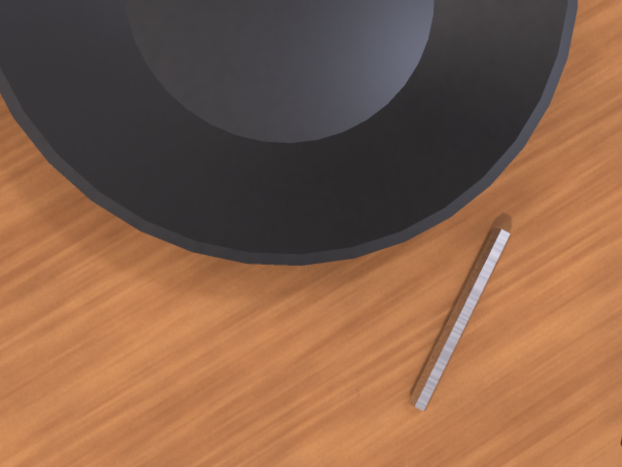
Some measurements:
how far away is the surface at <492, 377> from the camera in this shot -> about 196 millimeters
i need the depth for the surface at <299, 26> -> about 189 millimeters
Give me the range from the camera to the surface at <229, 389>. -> about 188 millimeters
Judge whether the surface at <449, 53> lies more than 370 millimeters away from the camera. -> no
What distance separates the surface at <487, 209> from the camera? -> about 197 millimeters
